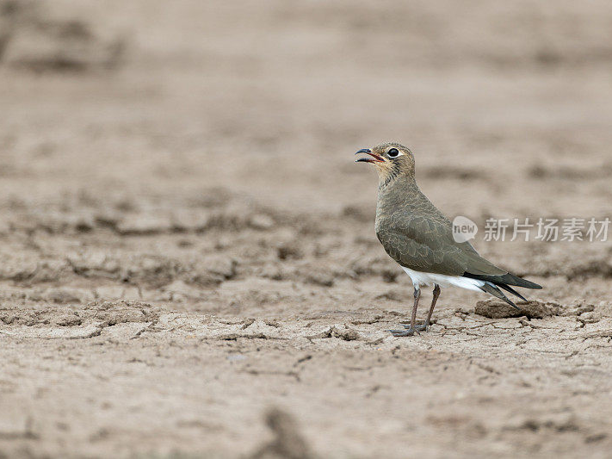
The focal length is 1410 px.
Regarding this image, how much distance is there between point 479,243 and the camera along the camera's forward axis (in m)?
12.5

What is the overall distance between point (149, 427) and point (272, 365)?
1.43 m

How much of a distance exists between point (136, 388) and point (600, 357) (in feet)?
8.39

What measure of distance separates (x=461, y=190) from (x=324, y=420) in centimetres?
908

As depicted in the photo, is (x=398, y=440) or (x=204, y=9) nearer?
(x=398, y=440)

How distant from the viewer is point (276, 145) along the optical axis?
57.2ft

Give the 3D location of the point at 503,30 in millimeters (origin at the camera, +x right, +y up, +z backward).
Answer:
(3850, 3883, -27520)

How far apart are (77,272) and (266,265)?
5.11 feet

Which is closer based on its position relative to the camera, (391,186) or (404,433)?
(404,433)

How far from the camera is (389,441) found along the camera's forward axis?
5.70 meters

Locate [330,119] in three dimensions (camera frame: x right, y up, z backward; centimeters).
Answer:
(36, 158, -2016)

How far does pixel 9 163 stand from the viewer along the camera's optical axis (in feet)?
49.7

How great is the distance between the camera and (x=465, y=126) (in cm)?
1940

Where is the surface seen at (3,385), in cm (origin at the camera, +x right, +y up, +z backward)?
(-138, -71, -640)

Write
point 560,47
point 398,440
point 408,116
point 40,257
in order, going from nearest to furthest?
point 398,440 → point 40,257 → point 408,116 → point 560,47

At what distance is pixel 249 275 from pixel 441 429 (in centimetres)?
518

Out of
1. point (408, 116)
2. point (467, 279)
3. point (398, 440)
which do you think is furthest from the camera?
point (408, 116)

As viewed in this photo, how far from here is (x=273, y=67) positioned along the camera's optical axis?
80.9ft

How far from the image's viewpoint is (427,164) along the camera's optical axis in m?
16.2

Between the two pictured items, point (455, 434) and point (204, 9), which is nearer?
point (455, 434)

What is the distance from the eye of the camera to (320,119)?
20.1 meters

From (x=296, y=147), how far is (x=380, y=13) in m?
11.0

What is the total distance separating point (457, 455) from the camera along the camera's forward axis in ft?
18.3
